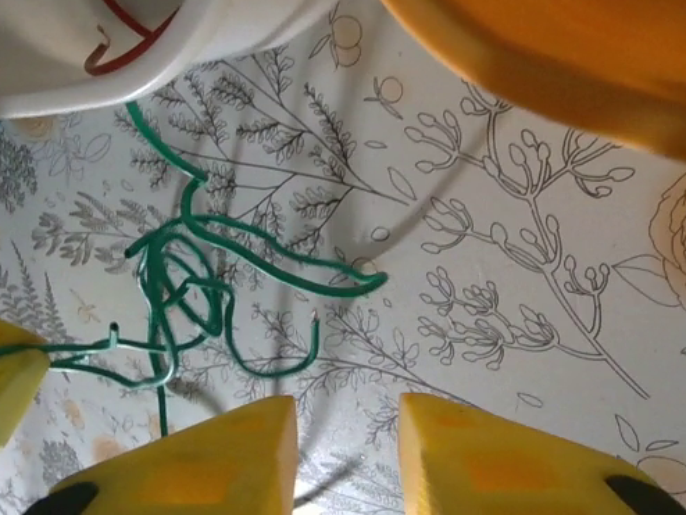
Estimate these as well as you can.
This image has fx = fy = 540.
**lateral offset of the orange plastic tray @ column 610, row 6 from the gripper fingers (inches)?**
right 2.0 in

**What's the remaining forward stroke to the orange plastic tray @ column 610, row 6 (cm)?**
4.3 cm

